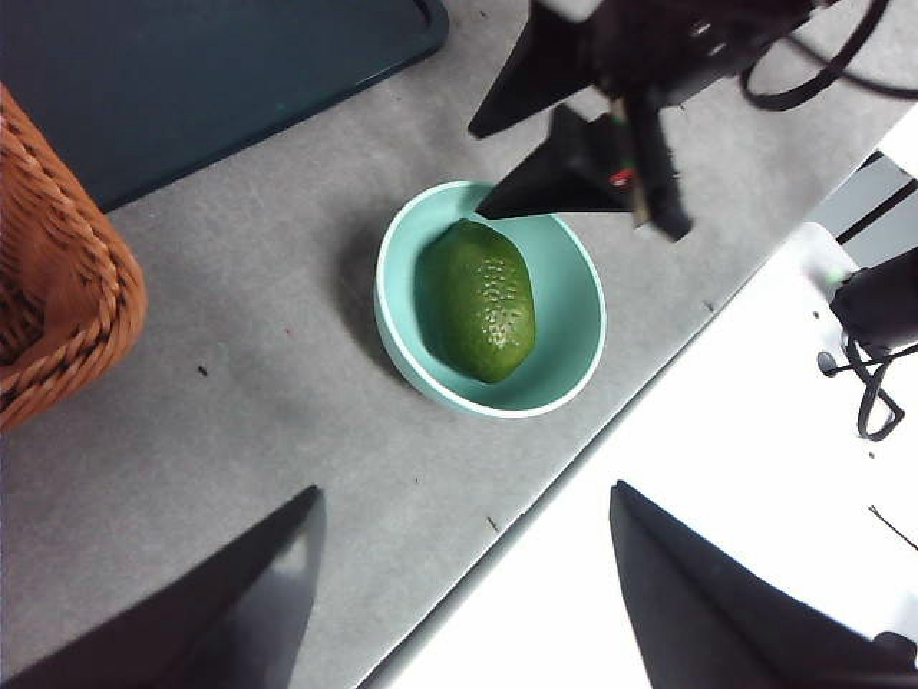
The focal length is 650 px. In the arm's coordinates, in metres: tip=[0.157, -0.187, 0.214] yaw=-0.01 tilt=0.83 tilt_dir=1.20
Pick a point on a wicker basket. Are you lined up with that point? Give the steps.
Wicker basket: pixel (72, 280)
Going straight down, the gripper lands at: (313, 574)
Gap right in the image ≈ -0.108 m
Gap up in the image ≈ 0.099 m
Image right, in the arm's axes = (cos(yaw), sin(yaw)) = (cos(-0.01), sin(-0.01)) = (1.000, -0.010)
Image up, in the arm's axes = (-sin(yaw), cos(yaw)) = (0.010, 1.000)
Move = gap right × image right + gap up × image up = -0.108 × (1.000, -0.010) + 0.099 × (0.010, 1.000) = (-0.107, 0.100) m
Target = tip + move = (0.157, -0.187) + (-0.107, 0.100) = (0.050, -0.087) m
Distance to move = √((-0.107)² + 0.100²) = 0.146 m
Lined up (within 0.02 m)? 0.146 ≥ 0.02, so no
